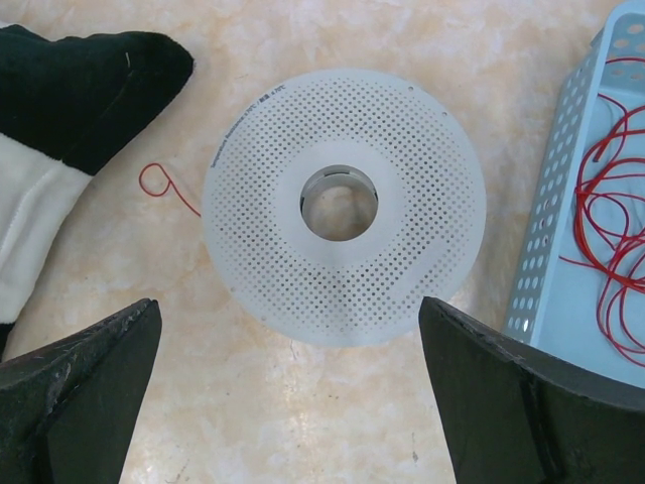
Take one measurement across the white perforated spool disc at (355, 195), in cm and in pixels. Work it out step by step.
Real span ≈ 19.6 cm
Opposite edges: (237, 299), (449, 115)
Span in the image = sqrt((449 - 237)^2 + (299 - 115)^2) = 281 px
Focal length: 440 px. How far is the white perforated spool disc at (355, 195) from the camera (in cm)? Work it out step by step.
Distance = focal length * real span / span in the image = 440 * 19.6 / 281 = 30.7 cm
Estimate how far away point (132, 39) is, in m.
0.335
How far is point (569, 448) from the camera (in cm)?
6.8
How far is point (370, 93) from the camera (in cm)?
31.2
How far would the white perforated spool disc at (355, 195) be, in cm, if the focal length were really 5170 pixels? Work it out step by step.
Distance = focal length * real span / span in the image = 5170 * 19.6 / 281 = 360.6 cm
